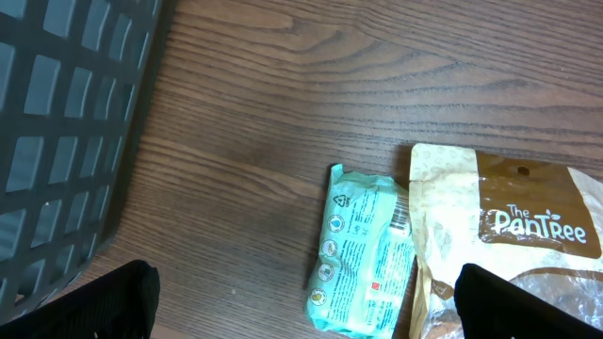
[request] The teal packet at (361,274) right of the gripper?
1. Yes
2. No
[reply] 1
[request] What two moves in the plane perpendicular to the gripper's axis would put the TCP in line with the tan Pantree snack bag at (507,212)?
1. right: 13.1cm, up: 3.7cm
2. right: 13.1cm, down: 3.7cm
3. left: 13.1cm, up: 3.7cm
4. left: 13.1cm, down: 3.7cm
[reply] 2
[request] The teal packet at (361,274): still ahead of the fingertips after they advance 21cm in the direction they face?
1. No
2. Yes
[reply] 1
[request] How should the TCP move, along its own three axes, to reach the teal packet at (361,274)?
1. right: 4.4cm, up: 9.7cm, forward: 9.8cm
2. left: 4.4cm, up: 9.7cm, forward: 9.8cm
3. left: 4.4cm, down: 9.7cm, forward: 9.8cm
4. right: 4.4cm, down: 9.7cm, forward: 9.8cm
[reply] 4
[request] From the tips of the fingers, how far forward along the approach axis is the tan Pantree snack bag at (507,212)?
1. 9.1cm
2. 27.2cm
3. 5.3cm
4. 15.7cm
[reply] 1
